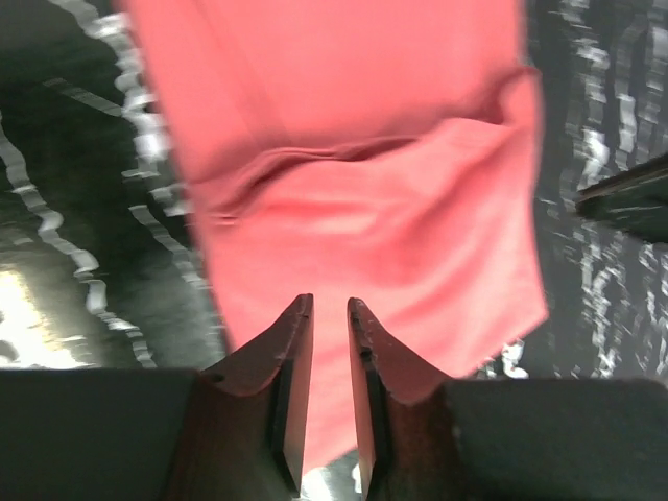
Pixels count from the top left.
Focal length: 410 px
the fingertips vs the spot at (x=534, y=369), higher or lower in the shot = higher
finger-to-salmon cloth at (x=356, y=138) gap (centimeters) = 11.4
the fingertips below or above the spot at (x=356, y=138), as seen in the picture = below
